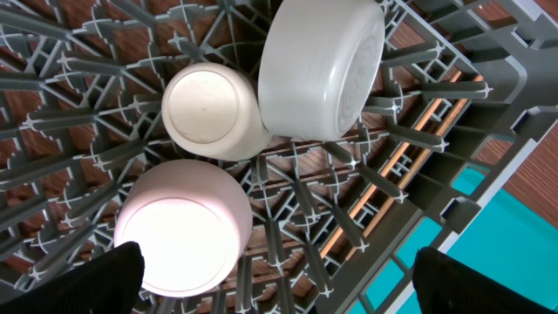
How far forward must the end effector still travel before its fingertips draw level with the small bowl located at (185, 217)? No need to be exact. 4 in
Which way is the small bowl located at (185, 217) from the fingertips, left or right, and how far? No need to be exact. 3 in to the left
